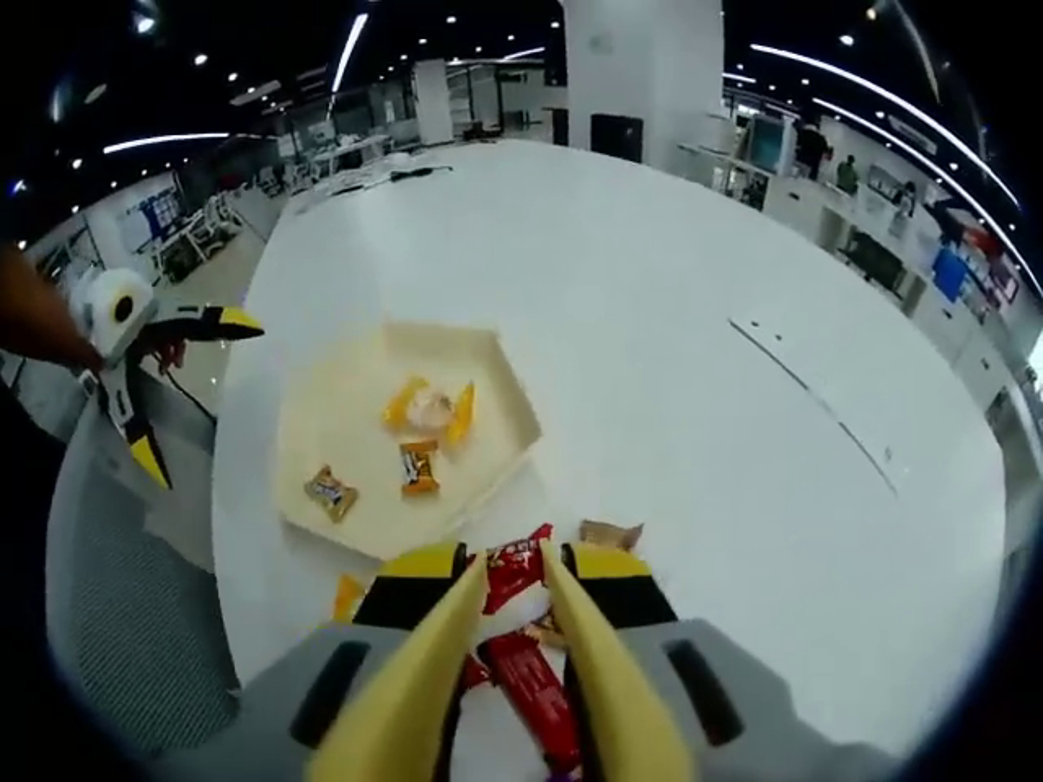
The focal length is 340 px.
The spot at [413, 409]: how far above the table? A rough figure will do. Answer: Its height is 0.02 m.
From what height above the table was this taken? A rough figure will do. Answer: It's 0.22 m up.
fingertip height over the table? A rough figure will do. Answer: The tips are 0.08 m up.
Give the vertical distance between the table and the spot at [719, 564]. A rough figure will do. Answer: Its height is 0.00 m.
